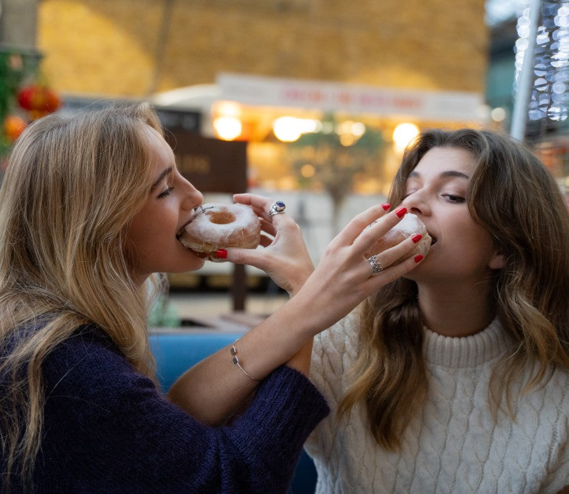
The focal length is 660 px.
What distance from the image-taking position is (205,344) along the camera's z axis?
86.8 inches

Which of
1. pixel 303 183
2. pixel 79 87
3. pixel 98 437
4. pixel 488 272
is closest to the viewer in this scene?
pixel 98 437

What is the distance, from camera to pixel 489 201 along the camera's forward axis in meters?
1.56

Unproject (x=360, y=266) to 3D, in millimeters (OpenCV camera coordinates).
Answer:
(149, 39, 1298)

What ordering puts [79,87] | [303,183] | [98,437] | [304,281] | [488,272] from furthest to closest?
[79,87], [303,183], [488,272], [304,281], [98,437]

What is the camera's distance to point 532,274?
1.61 metres

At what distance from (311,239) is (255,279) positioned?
1008 millimetres

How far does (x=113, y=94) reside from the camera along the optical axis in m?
10.9

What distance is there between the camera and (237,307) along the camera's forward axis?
340 centimetres

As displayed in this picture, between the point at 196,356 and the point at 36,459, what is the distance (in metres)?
1.00

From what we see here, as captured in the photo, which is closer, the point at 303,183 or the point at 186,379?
the point at 186,379

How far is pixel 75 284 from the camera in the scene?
129 cm

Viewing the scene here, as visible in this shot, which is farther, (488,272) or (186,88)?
(186,88)

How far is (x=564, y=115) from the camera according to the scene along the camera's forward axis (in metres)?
2.21

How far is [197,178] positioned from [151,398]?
2087 millimetres

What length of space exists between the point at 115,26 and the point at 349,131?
15.4 ft

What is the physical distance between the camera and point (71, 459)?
1183mm

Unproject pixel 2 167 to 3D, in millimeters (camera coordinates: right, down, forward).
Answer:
(-877, -247, 2062)

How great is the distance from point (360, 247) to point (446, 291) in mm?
449

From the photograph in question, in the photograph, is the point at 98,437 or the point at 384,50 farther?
the point at 384,50

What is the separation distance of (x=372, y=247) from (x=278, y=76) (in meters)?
10.7

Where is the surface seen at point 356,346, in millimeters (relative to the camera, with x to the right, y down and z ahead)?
(189, 259, 1727)

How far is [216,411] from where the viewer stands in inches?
54.1
